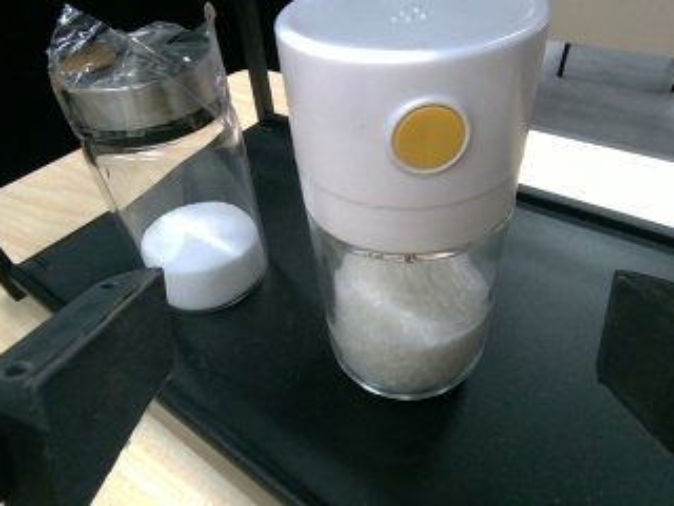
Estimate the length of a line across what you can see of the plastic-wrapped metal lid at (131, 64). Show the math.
Real size ~ 5.3 cm
Endpoints: (50, 75), (217, 54)
Size in pixels = sqrt((217 - 50)**2 + (75 - 54)**2) = 168 px
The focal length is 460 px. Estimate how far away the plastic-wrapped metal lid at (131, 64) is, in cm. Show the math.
Depth = focal length * real size / size in pixels = 460 * 5.3 / 168 = 14.5 cm
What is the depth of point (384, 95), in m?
0.086
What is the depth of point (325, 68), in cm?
8.9
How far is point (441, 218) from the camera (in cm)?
10.5
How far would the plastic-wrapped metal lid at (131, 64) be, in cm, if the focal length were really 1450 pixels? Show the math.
Depth = focal length * real size / size in pixels = 1450 * 5.3 / 168 = 45.7 cm
